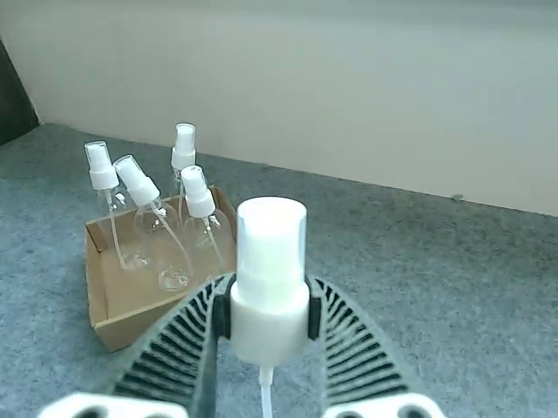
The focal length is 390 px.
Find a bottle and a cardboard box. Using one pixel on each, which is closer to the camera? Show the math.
Bottle: pixel (207, 235), depth ≈ 35.1 cm
Cardboard box: pixel (128, 300), depth ≈ 40.1 cm
Depths: 35.1 < 40.1
Answer: bottle
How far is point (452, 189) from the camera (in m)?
0.492
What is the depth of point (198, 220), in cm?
34.0
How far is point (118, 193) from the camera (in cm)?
38.7
